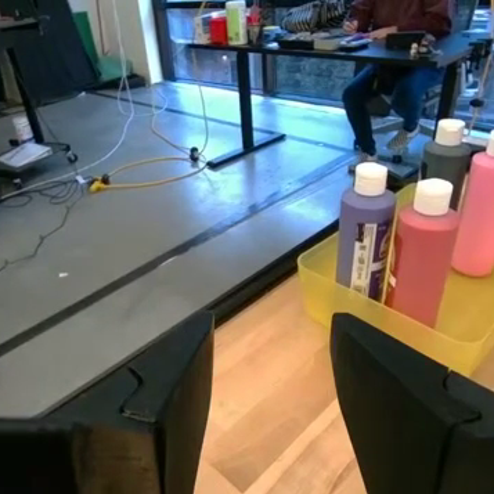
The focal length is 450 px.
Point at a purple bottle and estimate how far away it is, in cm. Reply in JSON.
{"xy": [368, 201], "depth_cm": 39.9}
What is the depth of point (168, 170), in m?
3.057
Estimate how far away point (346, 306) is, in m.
0.425
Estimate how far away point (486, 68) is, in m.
2.082
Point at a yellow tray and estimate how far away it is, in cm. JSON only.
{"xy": [485, 302], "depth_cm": 48.1}
